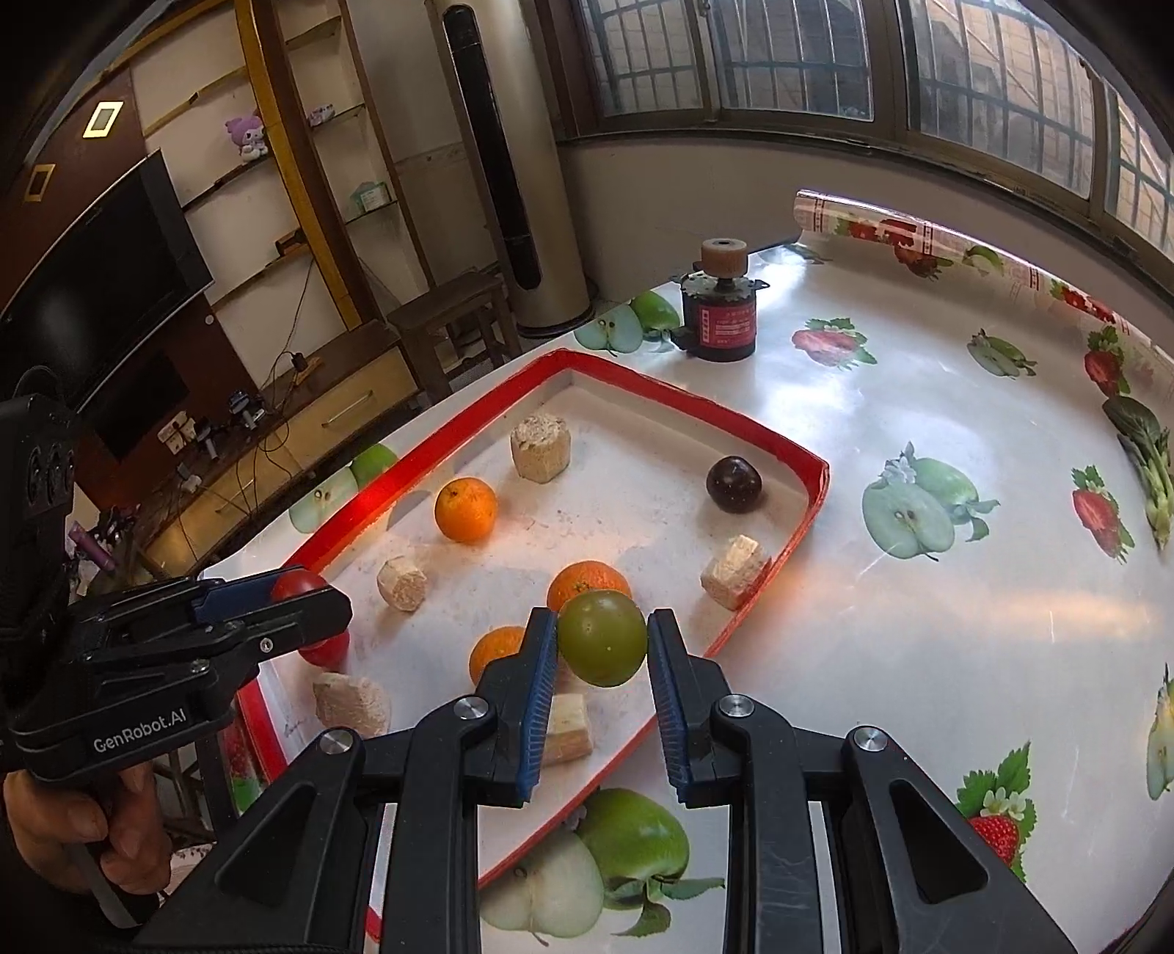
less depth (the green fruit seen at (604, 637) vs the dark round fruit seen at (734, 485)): The green fruit
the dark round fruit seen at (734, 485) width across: 31 mm
